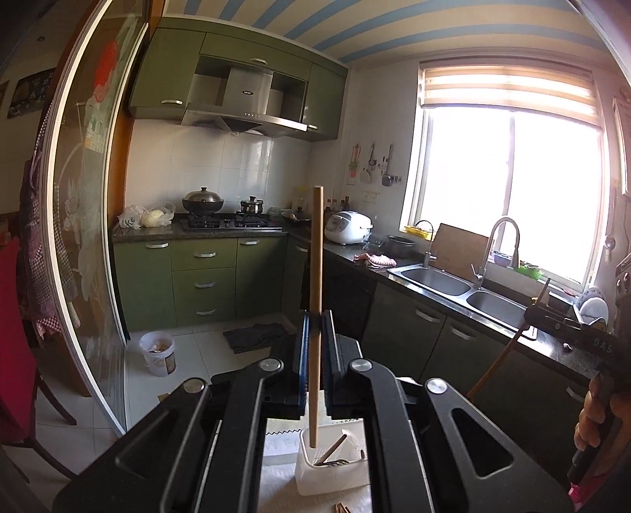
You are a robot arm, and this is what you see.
[request] Please verify whether the lens is less than 2.1 metres from pixel (480, 160).
[reply] yes
[request] What depth does the camera see pixel (475, 274) at? (Unit: m) No need to be exact. Digits only.
[reply] 1.0
[request] If I'm looking through this camera, how far away is pixel (449, 113)? (Unit: m) No need to be exact. Digits only.
[reply] 1.3
[request] Pixel (187, 208) closer than 3.8 metres to the lens?
[reply] yes
[request] Depth to pixel (112, 245), please. (Unit: m) No need to be exact. Digits only.
[reply] 1.1
